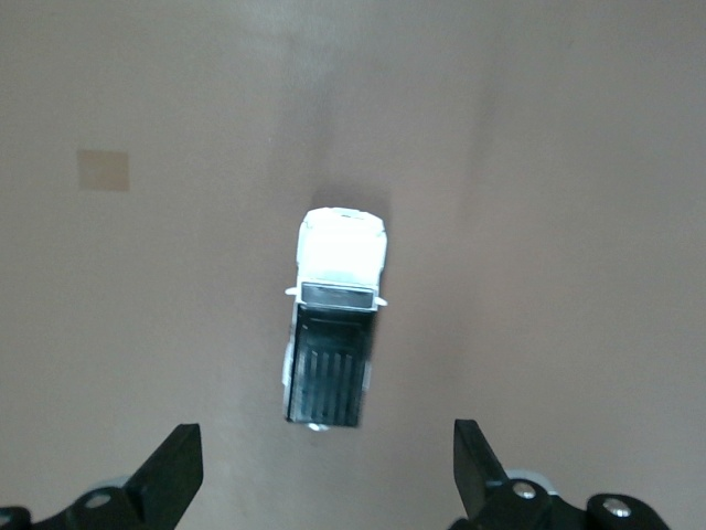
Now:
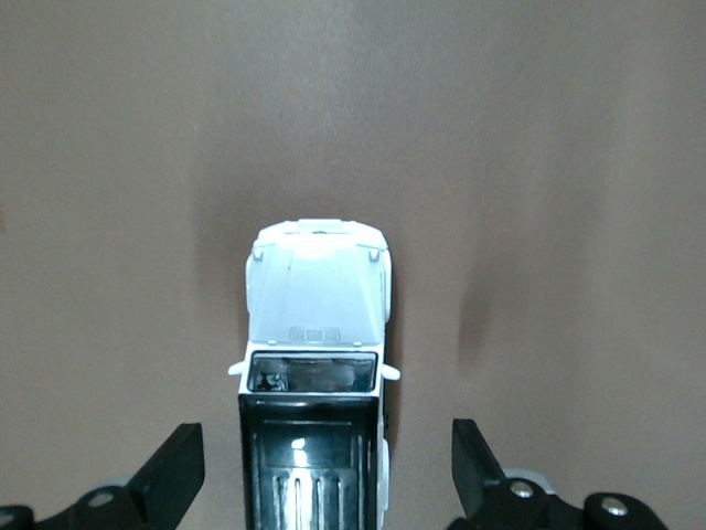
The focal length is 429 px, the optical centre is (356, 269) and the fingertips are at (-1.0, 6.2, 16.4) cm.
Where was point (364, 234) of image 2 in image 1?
[372, 220]
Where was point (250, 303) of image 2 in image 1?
[300, 255]
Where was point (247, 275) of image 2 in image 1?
[299, 237]
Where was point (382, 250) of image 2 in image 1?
[382, 231]
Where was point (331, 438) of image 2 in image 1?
[347, 329]
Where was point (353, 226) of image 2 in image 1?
[365, 215]
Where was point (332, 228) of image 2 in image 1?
[353, 214]
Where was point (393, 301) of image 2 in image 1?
[385, 261]
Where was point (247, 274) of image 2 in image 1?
[299, 236]
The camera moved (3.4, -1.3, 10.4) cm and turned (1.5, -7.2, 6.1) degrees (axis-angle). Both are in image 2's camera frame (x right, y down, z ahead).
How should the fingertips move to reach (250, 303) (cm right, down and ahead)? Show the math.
In image 1: (300, 255)
Lens distortion: small
Without the rotation = (300, 255) rotated by (-1.5, 7.2, -6.1) degrees = (354, 269)
Parallax in x = 354 − 250 = 104 px
Pixels from centre = 354 − 356 = -2 px
Depth = (focal length × move right − pixels from centre × move ahead) / parallax = (429 × 3.4 − (-2) × 10.4) / 104 = (1458.6 − (-20.8)) / 104 = 1479.4 / 104 = 14.2 cm
Right of the camera = (x − centre x) × depth / focal length = (250 − 356) × 14.2 / 429 = -3.5 cm
Down from the camera = (y − centre y) × depth / focal length = (303 − 269) × 14.2 / 429 = 1.1 cm
Offset = (right, down, depth) − fingertips = (-3.5, 1.1, 14.2) − (-1.0, 6.2, 16.4) = (-2.5, -5.1, -2.2) cm
If I closed now, would that point be between the fingertips? no
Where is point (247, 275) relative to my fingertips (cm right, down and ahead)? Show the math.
In image 1: (299, 237)
Lens distortion: small
Without the rotation = (299, 237) rotated by (-1.5, 7.2, -6.1) degrees = (351, 252)
Parallax in x = 351 − 247 = 104 px
Pixels from centre = 351 − 356 = -5 px
Depth = (focal length × move right − pixels from centre × move ahead) / parallax = (429 × 3.4 − (-5) × 10.4) / 104 = (1458.6 − (-52)) / 104 = 1510.6 / 104 = 14.5 cm
Right of the camera = (x − centre x) × depth / focal length = (247 − 356) × 14.5 / 429 = -3.7 cm
Down from the camera = (y − centre y) × depth / focal length = (275 − 269) × 14.5 / 429 = 0.2 cm
Offset = (right, down, depth) − fingertips = (-3.7, 0.2, 14.5) − (-1.0, 6.2, 16.4) = (-2.7, -6.0, -1.9) cm
If I closed now, would that point be between the fingertips? no
